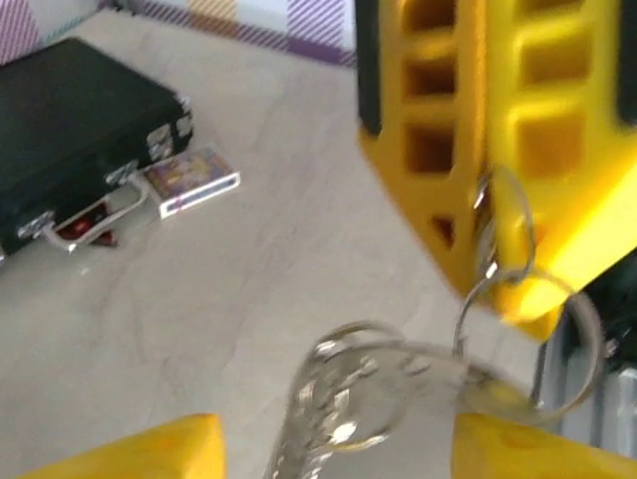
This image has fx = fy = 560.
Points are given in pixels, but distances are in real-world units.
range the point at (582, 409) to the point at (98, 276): 42 centimetres
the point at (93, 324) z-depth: 47 centimetres
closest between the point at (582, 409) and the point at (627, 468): the point at (627, 468)
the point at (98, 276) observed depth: 50 centimetres
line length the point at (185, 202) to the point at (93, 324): 15 centimetres
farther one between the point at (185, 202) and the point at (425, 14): the point at (185, 202)
